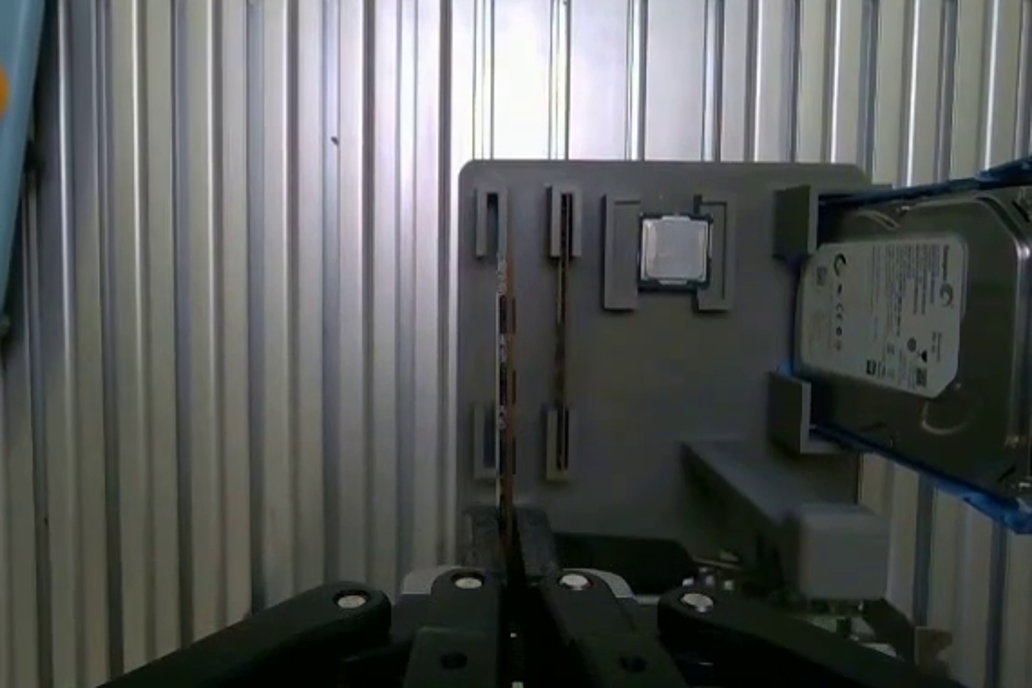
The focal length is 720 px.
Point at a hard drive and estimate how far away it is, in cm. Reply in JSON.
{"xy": [913, 346], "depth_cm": 26.9}
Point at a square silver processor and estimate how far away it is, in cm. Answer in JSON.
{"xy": [676, 241], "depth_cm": 35.1}
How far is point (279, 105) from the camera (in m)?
0.37
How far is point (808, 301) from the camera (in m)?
0.35
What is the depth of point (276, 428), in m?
0.38
